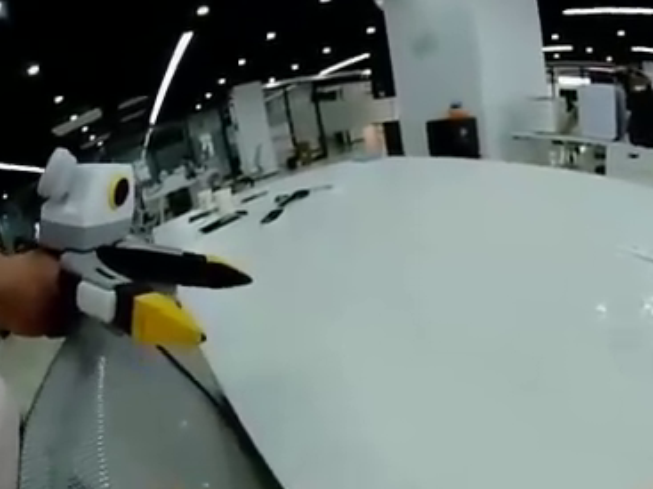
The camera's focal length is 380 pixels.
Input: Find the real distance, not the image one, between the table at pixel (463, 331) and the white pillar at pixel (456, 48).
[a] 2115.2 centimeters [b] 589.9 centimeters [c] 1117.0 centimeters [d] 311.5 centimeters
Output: [d]
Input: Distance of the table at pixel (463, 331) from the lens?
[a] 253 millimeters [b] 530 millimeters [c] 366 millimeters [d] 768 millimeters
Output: [c]
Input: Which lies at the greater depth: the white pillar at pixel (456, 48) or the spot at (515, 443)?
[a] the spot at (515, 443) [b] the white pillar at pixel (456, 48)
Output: [b]
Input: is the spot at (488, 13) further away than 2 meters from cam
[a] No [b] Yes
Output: [b]
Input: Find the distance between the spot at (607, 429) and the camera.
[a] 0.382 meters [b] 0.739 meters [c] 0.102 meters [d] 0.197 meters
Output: [d]
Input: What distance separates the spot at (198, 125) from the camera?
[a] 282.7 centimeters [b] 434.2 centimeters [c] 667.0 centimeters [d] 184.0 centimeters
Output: [c]
